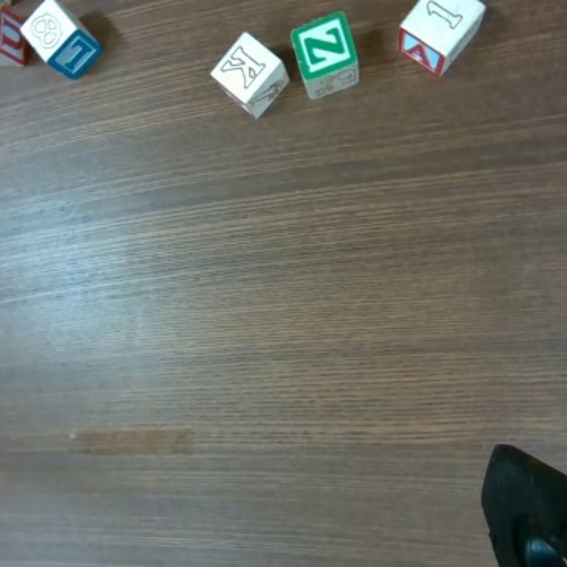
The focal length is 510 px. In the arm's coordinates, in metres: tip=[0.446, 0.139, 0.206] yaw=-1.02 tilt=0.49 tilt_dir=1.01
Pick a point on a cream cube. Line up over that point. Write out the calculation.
Cream cube: pixel (251, 76)
Where the gripper would land: (321, 343)
Offset right in the image ≈ -0.037 m
Offset up in the image ≈ 0.148 m
Image right, in the arm's axes = (cos(yaw), sin(yaw)) = (cos(-1.02), sin(-1.02)) = (0.523, -0.852)
Image up, in the arm's axes = (-sin(yaw), cos(yaw)) = (0.852, 0.523)
Move = offset right * image right + offset up * image up = -0.037 * (0.523, -0.852) + 0.148 * (0.852, 0.523) = (0.107, 0.109) m
Target = tip + move = (0.446, 0.139) + (0.107, 0.109) = (0.553, 0.248) m
Length of the move = sqrt(0.107^2 + 0.109^2) = 0.153 m
Lined up before the move (within 0.02 m)? 0.153 >= 0.02, so no
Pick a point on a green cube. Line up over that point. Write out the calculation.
Green cube: pixel (322, 38)
Where the gripper would land: (321, 343)
Offset right in the image ≈ 0.002 m
Offset up in the image ≈ 0.165 m
Image right, in the arm's axes = (cos(yaw), sin(yaw)) = (cos(-1.02), sin(-1.02)) = (0.523, -0.852)
Image up, in the arm's axes = (-sin(yaw), cos(yaw)) = (0.852, 0.523)
Move = offset right * image right + offset up * image up = 0.002 * (0.523, -0.852) + 0.165 * (0.852, 0.523) = (0.142, 0.085) m
Target = tip + move = (0.446, 0.139) + (0.142, 0.085) = (0.588, 0.224) m
Length of the move = sqrt(0.142^2 + 0.085^2) = 0.165 m
Lined up before the move (within 0.02 m)? 0.165 >= 0.02, so no
